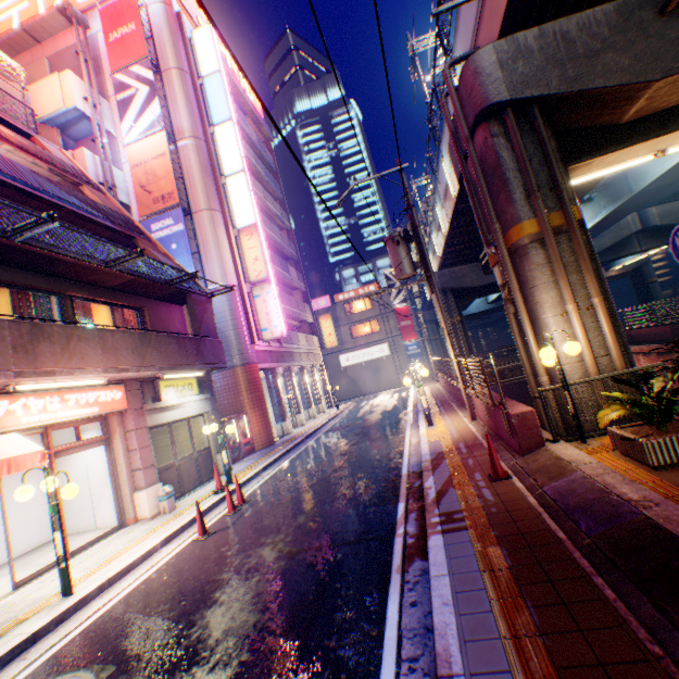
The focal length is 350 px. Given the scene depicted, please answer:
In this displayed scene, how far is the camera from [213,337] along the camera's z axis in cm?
1444

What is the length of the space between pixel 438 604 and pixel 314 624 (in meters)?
1.60

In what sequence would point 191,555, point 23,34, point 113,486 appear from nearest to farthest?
point 191,555 < point 113,486 < point 23,34

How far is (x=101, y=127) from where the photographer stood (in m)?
19.4

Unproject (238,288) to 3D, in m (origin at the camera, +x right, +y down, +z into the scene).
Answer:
(-5.71, -2.91, 19.69)

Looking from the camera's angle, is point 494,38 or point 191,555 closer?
point 191,555

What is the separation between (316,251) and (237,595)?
72355 mm

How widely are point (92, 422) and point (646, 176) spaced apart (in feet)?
80.7

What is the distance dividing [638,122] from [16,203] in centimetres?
1786

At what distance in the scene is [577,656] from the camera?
2813 millimetres

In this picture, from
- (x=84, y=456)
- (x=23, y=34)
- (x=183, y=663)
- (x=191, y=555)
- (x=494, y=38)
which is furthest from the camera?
(x=23, y=34)

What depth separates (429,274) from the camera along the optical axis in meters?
12.6

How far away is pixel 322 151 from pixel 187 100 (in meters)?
60.9

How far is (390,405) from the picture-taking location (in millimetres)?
24553

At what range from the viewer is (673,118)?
27.6 ft

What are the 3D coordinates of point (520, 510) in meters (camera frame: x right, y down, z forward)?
(2.78, 2.60, 5.32)

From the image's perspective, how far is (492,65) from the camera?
8.00 metres

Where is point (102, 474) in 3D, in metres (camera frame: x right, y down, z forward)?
(-7.31, 4.15, 10.82)

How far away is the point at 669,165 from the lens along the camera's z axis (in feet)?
48.9

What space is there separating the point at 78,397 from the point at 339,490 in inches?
284

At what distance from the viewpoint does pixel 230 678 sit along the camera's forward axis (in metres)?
3.80

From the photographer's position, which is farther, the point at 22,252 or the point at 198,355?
the point at 198,355
